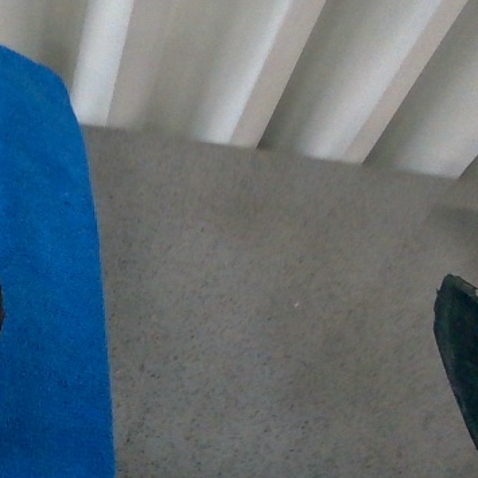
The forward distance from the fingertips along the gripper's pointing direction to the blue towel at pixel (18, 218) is 17.5 cm.
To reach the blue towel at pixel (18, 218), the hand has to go left.
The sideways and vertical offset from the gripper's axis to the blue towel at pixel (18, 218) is 9.1 cm to the left and 9.9 cm down.
